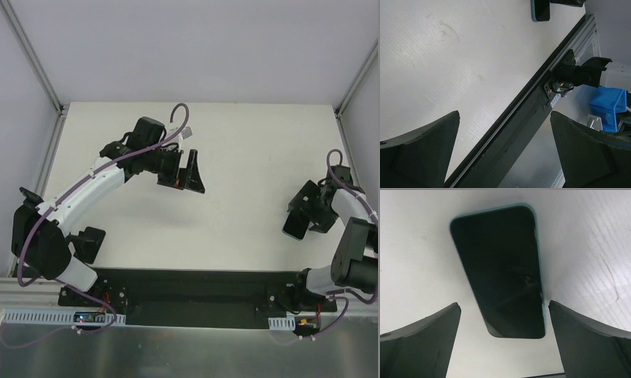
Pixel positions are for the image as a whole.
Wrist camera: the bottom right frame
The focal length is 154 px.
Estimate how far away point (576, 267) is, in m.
0.12
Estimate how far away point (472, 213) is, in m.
0.12
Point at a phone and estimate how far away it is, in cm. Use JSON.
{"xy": [499, 272], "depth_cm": 13.7}
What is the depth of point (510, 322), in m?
0.17
